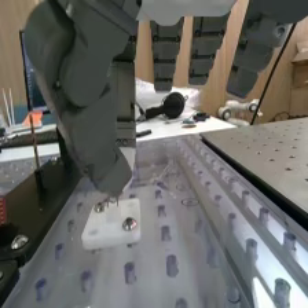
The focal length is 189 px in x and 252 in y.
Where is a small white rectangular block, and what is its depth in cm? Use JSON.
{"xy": [110, 234], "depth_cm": 12.7}
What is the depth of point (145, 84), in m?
1.026
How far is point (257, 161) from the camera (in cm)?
22.6
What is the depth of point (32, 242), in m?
0.127
